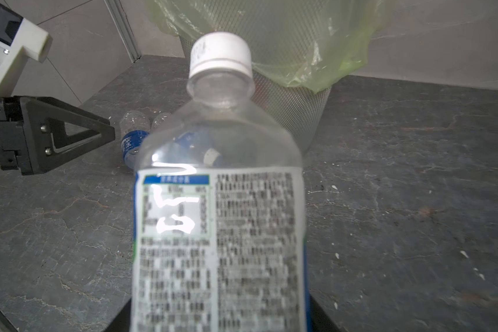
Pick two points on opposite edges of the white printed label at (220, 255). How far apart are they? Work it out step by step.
True size ~ 5.0 cm
Edges: (134, 255), (303, 255)
Size in the image = 303 - 134 = 169 px
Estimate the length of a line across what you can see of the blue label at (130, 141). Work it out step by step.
True size ~ 5.2 cm
Edges: (121, 148), (144, 131)
Size in the image = sqrt((144 - 121)**2 + (148 - 131)**2) = 29 px
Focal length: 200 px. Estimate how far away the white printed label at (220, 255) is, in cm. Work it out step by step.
Distance from the camera = focal length * true size / size in the image = 200 * 5.0 / 169 = 5.9 cm
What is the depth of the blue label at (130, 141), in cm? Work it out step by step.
Distance from the camera = focal length * true size / size in the image = 200 * 5.2 / 29 = 35.9 cm
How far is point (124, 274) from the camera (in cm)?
29.0
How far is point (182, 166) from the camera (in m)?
0.062
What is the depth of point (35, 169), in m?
0.194
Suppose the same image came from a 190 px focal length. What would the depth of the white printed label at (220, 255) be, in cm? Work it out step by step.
Distance from the camera = focal length * true size / size in the image = 190 * 5.0 / 169 = 5.6 cm
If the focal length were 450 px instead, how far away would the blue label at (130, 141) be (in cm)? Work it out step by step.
Distance from the camera = focal length * true size / size in the image = 450 * 5.2 / 29 = 80.7 cm
